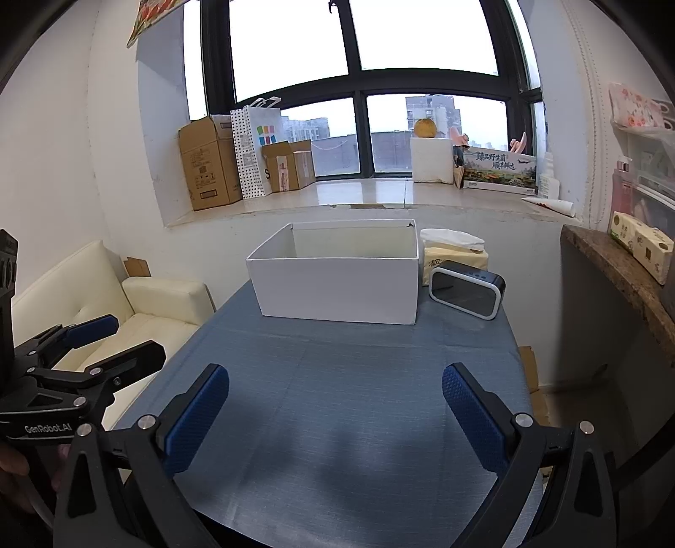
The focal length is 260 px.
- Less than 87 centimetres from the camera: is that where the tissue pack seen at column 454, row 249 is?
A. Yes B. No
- A. Yes
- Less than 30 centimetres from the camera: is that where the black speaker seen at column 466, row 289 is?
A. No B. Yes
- A. No
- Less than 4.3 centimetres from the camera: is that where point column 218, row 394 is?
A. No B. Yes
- A. No
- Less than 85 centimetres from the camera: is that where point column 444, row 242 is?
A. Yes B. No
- A. Yes
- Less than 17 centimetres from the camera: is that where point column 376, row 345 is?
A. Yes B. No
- B. No
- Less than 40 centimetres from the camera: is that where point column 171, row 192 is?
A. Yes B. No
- B. No
